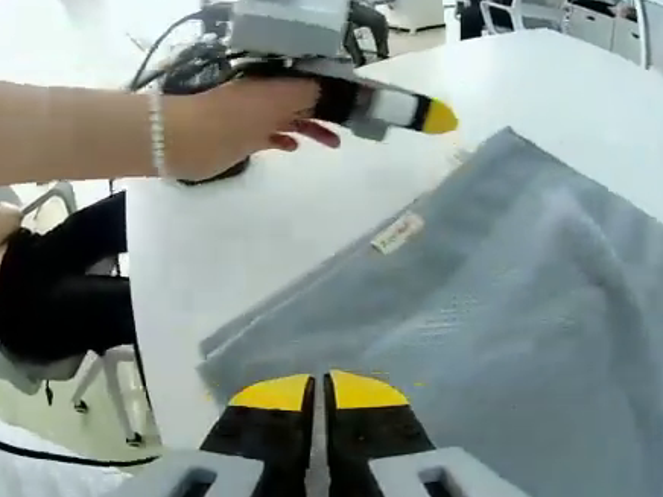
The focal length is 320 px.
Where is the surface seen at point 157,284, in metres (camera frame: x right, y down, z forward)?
(-0.148, 0.033, 0.247)

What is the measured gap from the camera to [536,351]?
0.156 meters

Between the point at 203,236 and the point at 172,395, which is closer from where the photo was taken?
the point at 172,395

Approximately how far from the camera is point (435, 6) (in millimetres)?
3083

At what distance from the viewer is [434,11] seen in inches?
123.22

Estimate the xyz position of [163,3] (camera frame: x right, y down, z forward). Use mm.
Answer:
(-1815, -2705, 2423)

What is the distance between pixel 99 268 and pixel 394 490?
88.7 centimetres

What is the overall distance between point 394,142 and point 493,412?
0.274m

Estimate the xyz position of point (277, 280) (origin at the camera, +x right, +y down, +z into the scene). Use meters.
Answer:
(-0.039, 0.023, 0.230)

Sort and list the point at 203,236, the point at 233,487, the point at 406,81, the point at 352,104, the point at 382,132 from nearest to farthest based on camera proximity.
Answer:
1. the point at 233,487
2. the point at 352,104
3. the point at 382,132
4. the point at 203,236
5. the point at 406,81

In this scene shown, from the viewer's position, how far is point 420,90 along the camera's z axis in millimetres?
409

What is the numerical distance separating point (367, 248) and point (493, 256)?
93mm

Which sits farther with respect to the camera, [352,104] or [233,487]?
[352,104]

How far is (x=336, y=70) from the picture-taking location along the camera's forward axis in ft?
0.548

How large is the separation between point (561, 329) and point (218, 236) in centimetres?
27.8

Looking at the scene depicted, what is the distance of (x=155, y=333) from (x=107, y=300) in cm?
43.8

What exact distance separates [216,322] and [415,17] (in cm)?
429.0

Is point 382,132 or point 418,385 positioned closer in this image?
point 418,385

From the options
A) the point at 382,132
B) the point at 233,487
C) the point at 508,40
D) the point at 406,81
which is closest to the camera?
the point at 233,487

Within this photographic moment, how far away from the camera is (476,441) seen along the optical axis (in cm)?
13.3

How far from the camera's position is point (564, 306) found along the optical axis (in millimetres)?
169

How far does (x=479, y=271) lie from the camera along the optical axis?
20.3 cm

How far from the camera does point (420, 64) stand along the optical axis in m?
0.491
